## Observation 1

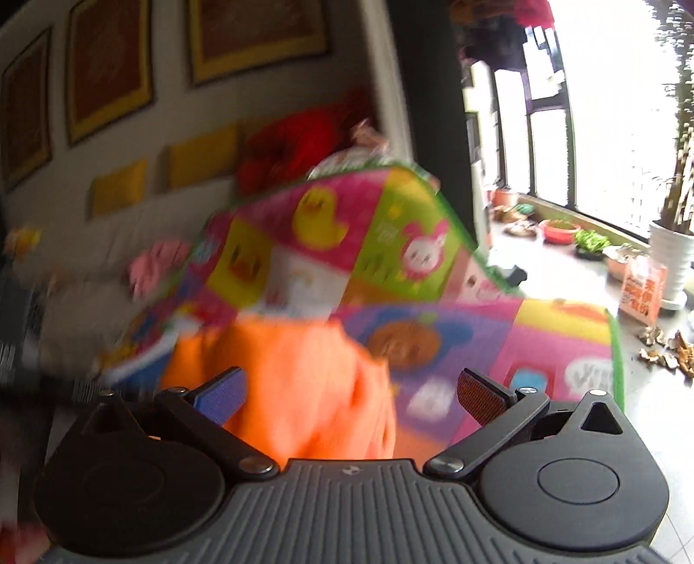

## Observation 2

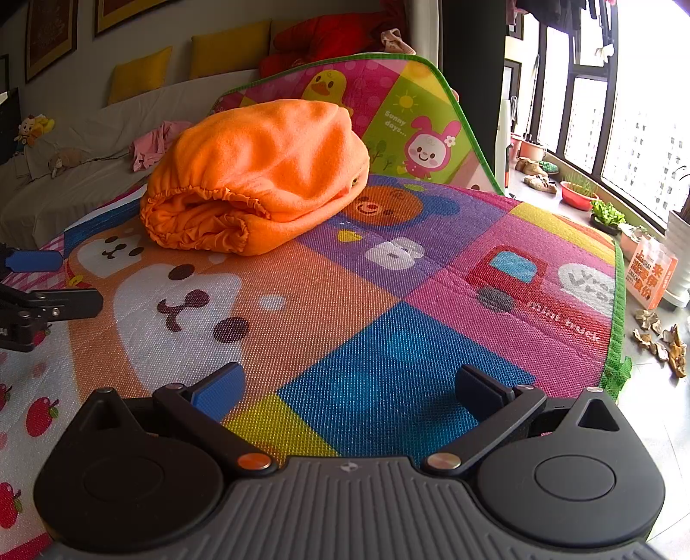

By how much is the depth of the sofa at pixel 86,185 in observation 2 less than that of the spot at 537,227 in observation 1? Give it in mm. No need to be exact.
1614 mm
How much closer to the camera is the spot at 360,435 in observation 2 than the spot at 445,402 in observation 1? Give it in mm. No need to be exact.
146 mm
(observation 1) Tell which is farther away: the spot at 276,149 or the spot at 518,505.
the spot at 276,149
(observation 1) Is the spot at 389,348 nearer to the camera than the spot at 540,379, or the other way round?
the spot at 540,379
